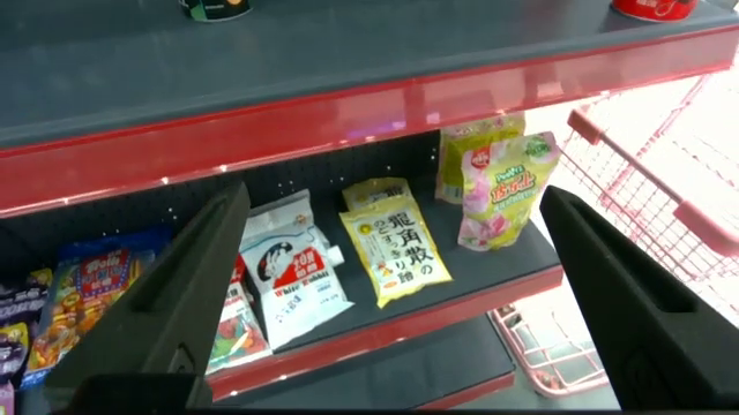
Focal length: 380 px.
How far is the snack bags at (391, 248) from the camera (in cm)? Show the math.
Actual span ≈ 12.6 cm
Opposite edges: (361, 261), (428, 233)
Apparent span = √((428 − 361)² + (261 − 233)²) = 73 px
Depth = focal length × actual span / apparent span = 380 × 12.6 / 73 = 65.6 cm
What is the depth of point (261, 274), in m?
0.574
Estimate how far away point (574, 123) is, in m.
0.598
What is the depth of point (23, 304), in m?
0.574
